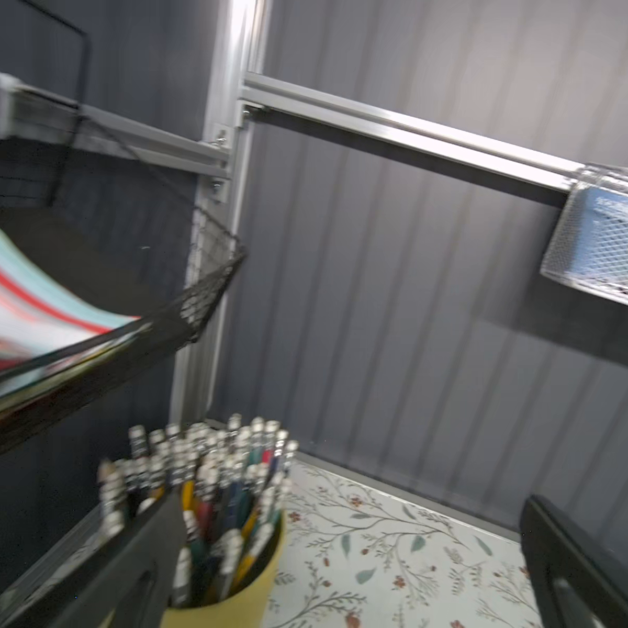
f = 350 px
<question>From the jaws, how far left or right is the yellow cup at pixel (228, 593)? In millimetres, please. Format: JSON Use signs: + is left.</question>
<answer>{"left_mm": 72}</answer>
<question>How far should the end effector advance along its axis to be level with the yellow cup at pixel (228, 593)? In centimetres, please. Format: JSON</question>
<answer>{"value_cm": 5.4}</answer>
